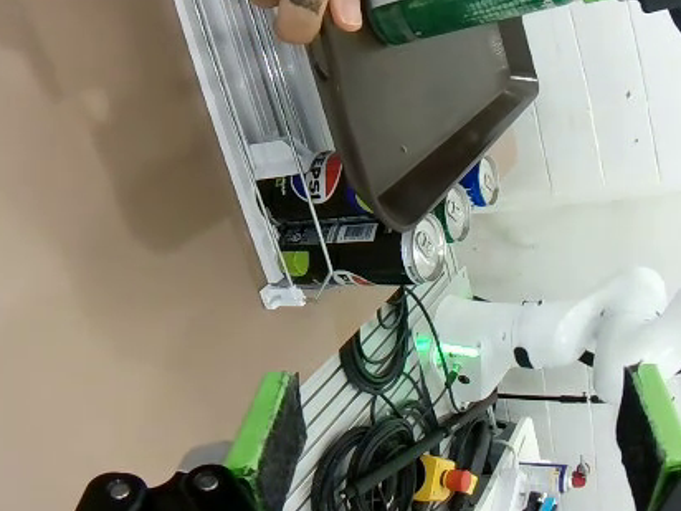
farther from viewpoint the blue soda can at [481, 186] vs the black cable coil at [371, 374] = black cable coil
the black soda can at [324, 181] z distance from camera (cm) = 44.5
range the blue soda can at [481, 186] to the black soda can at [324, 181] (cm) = 18.5
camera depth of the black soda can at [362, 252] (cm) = 45.2
